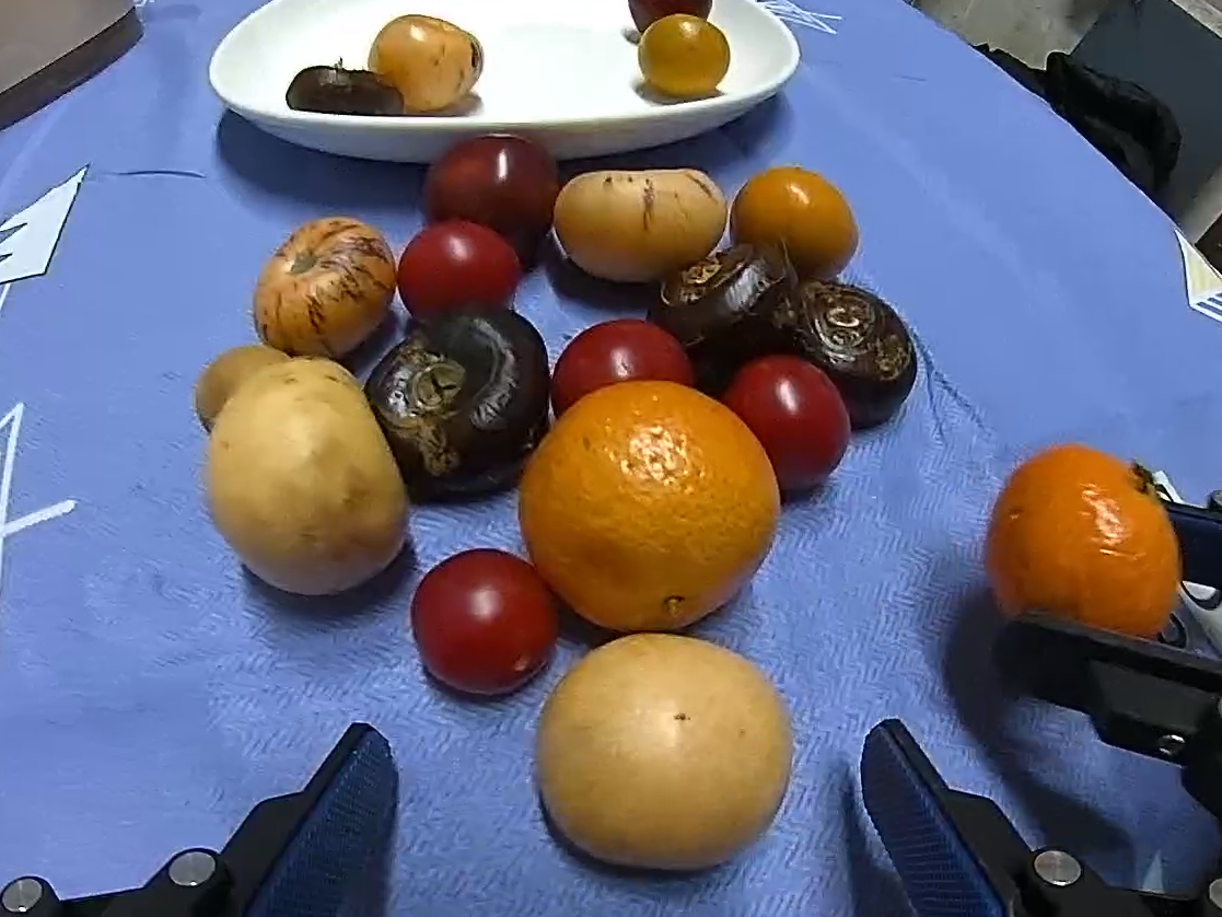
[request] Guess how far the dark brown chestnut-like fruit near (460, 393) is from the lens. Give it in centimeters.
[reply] about 13.8 cm
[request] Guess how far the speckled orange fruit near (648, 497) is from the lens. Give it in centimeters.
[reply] about 10.7 cm
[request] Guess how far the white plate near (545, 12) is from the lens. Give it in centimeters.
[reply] about 27.6 cm
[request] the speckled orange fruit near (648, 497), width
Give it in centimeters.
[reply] about 4.5 cm
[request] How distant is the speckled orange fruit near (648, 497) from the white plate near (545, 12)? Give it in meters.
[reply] about 0.331 m
